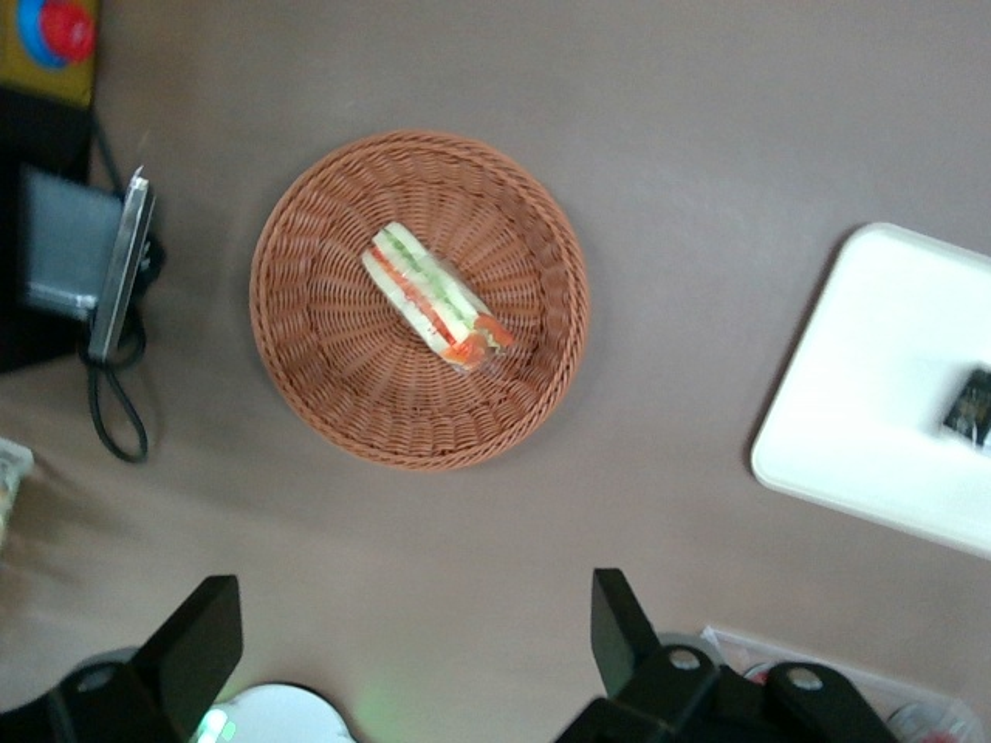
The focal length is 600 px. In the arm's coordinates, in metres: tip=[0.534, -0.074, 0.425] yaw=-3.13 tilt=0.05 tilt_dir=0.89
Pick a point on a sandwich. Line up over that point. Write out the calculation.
Sandwich: at (435, 296)
Going straight down, the gripper lands at: (498, 347)
Error right in the image ≈ -0.045 m
Error up in the image ≈ 0.052 m
Image right, in the arm's axes = (cos(yaw), sin(yaw)) = (cos(-3.13), sin(-3.13)) = (-1.000, -0.012)
Image up, in the arm's axes = (-sin(yaw), cos(yaw)) = (0.012, -1.000)
Move = error right × image right + error up × image up = -0.045 × (-1.000, -0.012) + 0.052 × (0.012, -1.000) = (0.046, -0.051) m
New position = tip + move = (0.534, -0.074) + (0.046, -0.051) = (0.580, -0.125) m
Length of the move = √(0.046² + (-0.051)²) = 0.069 m
Lined up before the move (within 0.02 m)? 0.069 ≥ 0.02, so no
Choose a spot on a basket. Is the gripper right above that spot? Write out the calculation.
Basket: at (327, 389)
Going straight down, the gripper lands at: (498, 347)
Error right in the image ≈ -0.162 m
Error up in the image ≈ -0.040 m
Image right, in the arm's axes = (cos(yaw), sin(yaw)) = (cos(-3.13), sin(-3.13)) = (-1.000, -0.012)
Image up, in the arm's axes = (-sin(yaw), cos(yaw)) = (0.012, -1.000)
Move = error right × image right + error up × image up = -0.162 × (-1.000, -0.012) + (-0.040) × (0.012, -1.000) = (0.162, 0.042) m
New position = tip + move = (0.534, -0.074) + (0.162, 0.042) = (0.696, -0.032) m
Length of the move = √(0.162² + 0.042²) = 0.167 m
Lined up (within 0.02 m)? 0.167 ≥ 0.02, so no
